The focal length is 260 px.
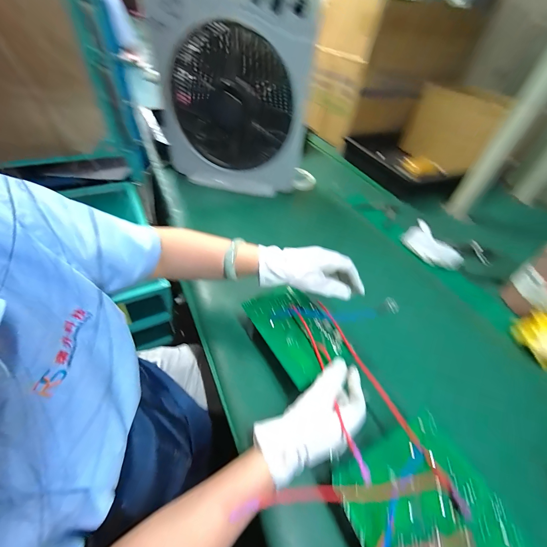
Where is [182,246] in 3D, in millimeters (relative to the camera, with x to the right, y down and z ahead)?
(-142, -42, 412)

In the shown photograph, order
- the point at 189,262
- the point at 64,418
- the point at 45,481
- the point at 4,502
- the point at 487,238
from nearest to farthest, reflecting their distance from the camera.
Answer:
the point at 4,502 → the point at 45,481 → the point at 64,418 → the point at 189,262 → the point at 487,238

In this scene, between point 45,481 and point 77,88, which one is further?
point 77,88

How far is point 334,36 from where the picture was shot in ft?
2.868

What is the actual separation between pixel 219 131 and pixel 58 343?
0.653m

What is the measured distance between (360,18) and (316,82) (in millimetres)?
246

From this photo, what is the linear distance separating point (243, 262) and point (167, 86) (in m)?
0.576

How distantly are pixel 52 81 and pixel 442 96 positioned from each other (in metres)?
1.097

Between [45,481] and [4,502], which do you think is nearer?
[4,502]

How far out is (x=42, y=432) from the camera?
0.223 metres

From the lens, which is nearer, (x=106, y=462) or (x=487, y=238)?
(x=106, y=462)

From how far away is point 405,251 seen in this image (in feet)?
2.189

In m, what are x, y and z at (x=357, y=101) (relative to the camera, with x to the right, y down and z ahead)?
(0.290, -0.596, 0.916)

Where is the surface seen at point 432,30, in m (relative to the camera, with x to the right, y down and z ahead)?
(0.496, -0.756, 0.824)

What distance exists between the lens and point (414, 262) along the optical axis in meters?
0.642

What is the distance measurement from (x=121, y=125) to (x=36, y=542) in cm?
94.1

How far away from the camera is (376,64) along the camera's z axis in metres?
0.864

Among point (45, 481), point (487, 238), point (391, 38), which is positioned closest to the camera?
point (45, 481)

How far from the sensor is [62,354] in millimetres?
238

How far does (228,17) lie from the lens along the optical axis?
0.520 metres

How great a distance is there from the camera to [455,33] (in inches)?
32.89

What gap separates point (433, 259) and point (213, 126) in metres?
0.657

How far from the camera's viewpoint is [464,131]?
907 millimetres
